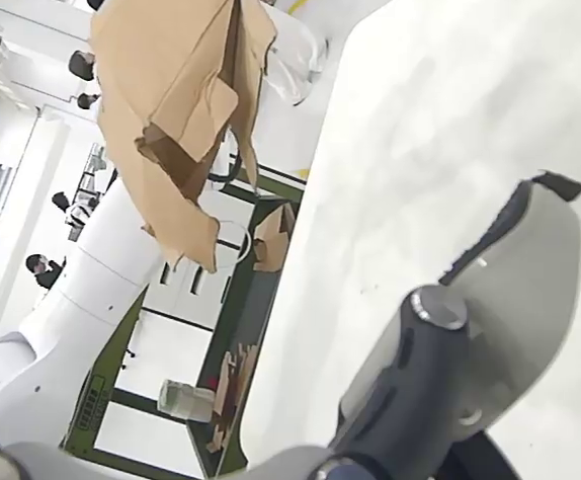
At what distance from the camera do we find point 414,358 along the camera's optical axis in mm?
79

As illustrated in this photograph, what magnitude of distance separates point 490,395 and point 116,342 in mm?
936

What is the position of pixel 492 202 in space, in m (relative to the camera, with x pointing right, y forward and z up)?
(0.143, 0.380, 0.028)

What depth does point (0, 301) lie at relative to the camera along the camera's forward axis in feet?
17.432

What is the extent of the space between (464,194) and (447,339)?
1.138 feet

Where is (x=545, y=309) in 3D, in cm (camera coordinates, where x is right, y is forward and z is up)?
(4.0, 8.7, -1.1)

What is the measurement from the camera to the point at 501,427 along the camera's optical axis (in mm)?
333

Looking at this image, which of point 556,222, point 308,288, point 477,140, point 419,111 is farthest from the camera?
point 308,288

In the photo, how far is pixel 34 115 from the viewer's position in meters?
5.139

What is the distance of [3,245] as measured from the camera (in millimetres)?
5236

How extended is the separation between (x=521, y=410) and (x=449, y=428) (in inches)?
10.93

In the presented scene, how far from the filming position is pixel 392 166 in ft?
1.667

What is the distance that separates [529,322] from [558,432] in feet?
0.830

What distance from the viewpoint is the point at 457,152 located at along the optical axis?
1.401 ft

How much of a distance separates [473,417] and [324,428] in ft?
1.455

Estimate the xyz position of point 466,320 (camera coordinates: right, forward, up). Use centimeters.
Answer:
(2.7, 8.6, -1.3)

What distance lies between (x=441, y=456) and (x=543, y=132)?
12.95 inches

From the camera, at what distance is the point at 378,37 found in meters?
0.600

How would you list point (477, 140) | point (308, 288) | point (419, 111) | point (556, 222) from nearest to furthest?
point (556, 222) < point (477, 140) < point (419, 111) < point (308, 288)

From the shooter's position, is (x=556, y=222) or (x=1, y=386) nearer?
(x=556, y=222)

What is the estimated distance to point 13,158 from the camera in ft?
16.878

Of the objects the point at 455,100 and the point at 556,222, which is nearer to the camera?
the point at 556,222
